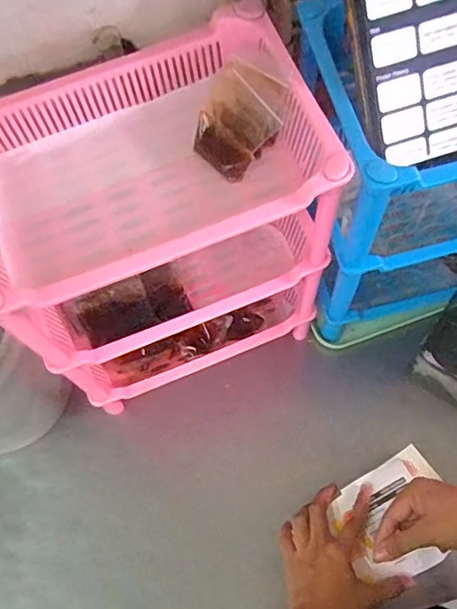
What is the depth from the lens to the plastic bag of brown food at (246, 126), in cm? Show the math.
Edges: (271, 65), (223, 177)
Actual span across the line of sight ≈ 10.4 cm
Span in the image = sqrt((271 - 223)^2 + (177 - 65)^2) = 122 px
Focal length ≈ 520 px
Distance from the camera = focal length * actual span / span in the image = 520 * 10.4 / 122 = 44.3 cm
